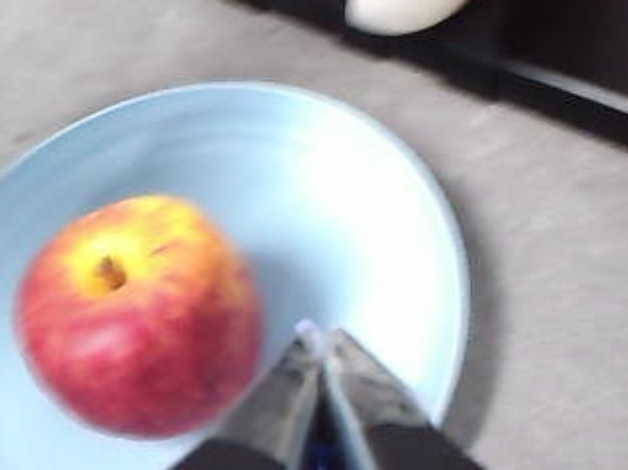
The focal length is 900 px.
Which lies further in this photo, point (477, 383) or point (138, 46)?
point (138, 46)

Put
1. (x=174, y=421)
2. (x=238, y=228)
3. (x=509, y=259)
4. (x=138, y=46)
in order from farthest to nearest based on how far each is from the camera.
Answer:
(x=138, y=46)
(x=238, y=228)
(x=509, y=259)
(x=174, y=421)

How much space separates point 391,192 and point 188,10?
0.155 meters

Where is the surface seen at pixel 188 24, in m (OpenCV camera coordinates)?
(-0.058, -0.097, 0.411)

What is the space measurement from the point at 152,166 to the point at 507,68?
0.145m

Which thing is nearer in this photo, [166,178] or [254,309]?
[254,309]

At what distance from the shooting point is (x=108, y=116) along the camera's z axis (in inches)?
14.15

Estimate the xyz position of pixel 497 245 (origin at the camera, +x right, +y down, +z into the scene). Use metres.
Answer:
(0.066, 0.004, 0.323)

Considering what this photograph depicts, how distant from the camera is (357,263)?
1.064ft

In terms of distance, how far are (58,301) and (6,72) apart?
0.657 feet

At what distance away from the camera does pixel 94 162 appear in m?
0.361

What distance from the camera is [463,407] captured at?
296mm

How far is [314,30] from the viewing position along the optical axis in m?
0.394

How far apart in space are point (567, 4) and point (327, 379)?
0.971ft

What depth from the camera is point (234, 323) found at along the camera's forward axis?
266 millimetres

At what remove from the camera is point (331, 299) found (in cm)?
32.2

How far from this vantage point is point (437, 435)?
10.0 centimetres

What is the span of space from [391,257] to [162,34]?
6.61 inches

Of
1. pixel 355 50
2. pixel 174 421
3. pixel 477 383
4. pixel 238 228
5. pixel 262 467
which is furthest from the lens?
pixel 355 50

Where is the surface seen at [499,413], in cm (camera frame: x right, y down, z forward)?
(6.0, 5.7, 29.2)

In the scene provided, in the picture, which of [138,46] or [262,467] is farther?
[138,46]

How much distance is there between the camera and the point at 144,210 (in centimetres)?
27.4
